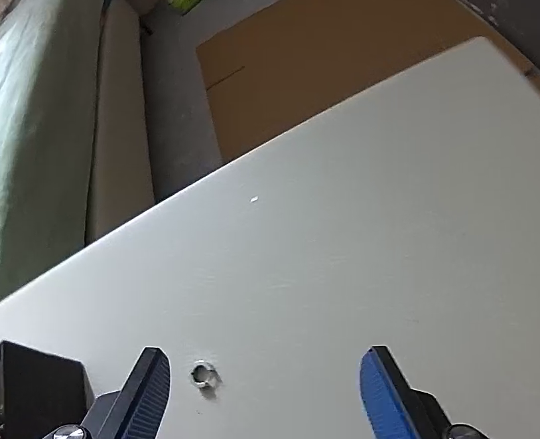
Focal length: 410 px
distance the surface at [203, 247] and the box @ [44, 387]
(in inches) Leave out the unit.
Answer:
4.7
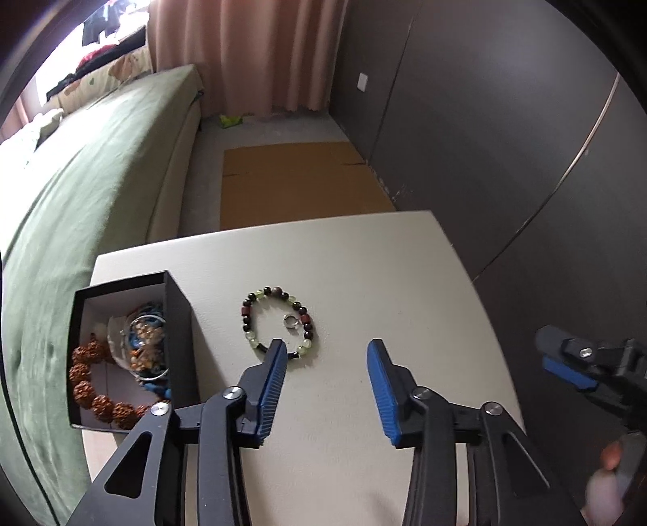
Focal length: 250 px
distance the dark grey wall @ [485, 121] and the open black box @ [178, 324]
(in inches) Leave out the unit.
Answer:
28.6
